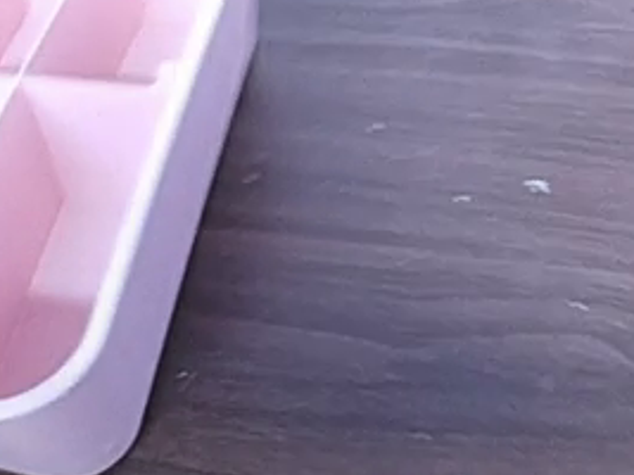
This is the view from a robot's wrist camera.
Seen from the camera, the surface at (478, 186) lies at a depth of 0.31 metres.
Along the depth axis, the surface at (89, 250) lies beyond the surface at (395, 466) by 0.04 metres.
The surface at (552, 115) is at a depth of 0.33 metres.
The surface at (604, 359) appears at a camera distance of 0.27 metres.
The scene depth at the surface at (55, 65) is 0.28 metres.
The surface at (260, 464) sits 0.25 metres from the camera.
